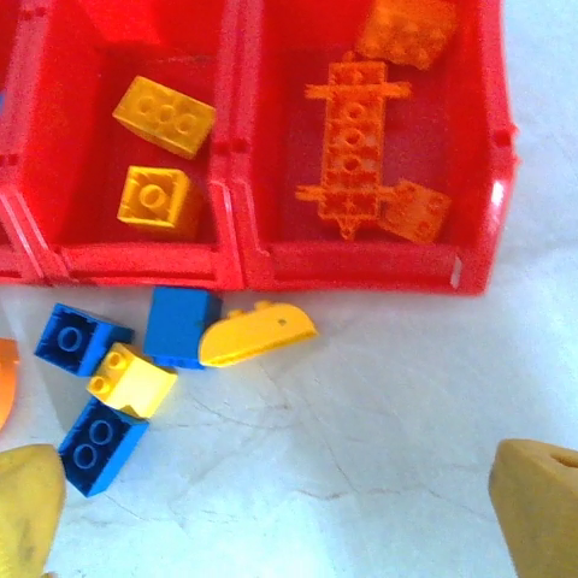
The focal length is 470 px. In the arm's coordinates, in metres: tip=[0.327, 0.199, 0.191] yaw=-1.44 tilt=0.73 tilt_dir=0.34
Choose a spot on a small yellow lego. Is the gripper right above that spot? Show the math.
Small yellow lego: pixel (174, 121)
Spot straight below the gripper: (335, 432)
Error right in the image ≈ -0.089 m
Error up in the image ≈ 0.186 m
Image right, in the arm's axes = (cos(yaw), sin(yaw)) = (cos(-1.44), sin(-1.44)) = (0.130, -0.991)
Image up, in the arm's axes = (-sin(yaw), cos(yaw)) = (0.991, 0.130)
Move = error right × image right + error up × image up = -0.089 × (0.130, -0.991) + 0.186 × (0.991, 0.130) = (0.173, 0.112) m
Target = tip + move = (0.327, 0.199) + (0.173, 0.112) = (0.500, 0.311) m
Distance to move = √(0.173² + 0.112²) = 0.206 m
Lined up (within 0.02 m)? 0.206 ≥ 0.02, so no
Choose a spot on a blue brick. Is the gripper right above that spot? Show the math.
Blue brick: pixel (101, 440)
Spot straight below the gripper: (335, 432)
Error right in the image ≈ -0.131 m
Error up in the image ≈ -0.003 m
Image right, in the arm's axes = (cos(yaw), sin(yaw)) = (cos(-1.44), sin(-1.44)) = (0.130, -0.991)
Image up, in the arm's axes = (-sin(yaw), cos(yaw)) = (0.991, 0.130)
Move = error right × image right + error up × image up = -0.131 × (0.130, -0.991) + (-0.003) × (0.991, 0.130) = (-0.020, 0.129) m
Target = tip + move = (0.327, 0.199) + (-0.020, 0.129) = (0.307, 0.328) m
Distance to move = √((-0.020)² + 0.129²) = 0.131 m
Lined up (within 0.02 m)? 0.131 ≥ 0.02, so no
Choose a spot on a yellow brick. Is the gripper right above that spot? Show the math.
Yellow brick: pixel (160, 204)
Spot straight below the gripper: (335, 432)
Error right in the image ≈ -0.087 m
Error up in the image ≈ 0.122 m
Image right, in the arm's axes = (cos(yaw), sin(yaw)) = (cos(-1.44), sin(-1.44)) = (0.130, -0.991)
Image up, in the arm's axes = (-sin(yaw), cos(yaw)) = (0.991, 0.130)
Move = error right × image right + error up × image up = -0.087 × (0.130, -0.991) + 0.122 × (0.991, 0.130) = (0.110, 0.102) m
Target = tip + move = (0.327, 0.199) + (0.110, 0.102) = (0.437, 0.301) m
Distance to move = √(0.110² + 0.102²) = 0.150 m
Lined up (within 0.02 m)? 0.150 ≥ 0.02, so no
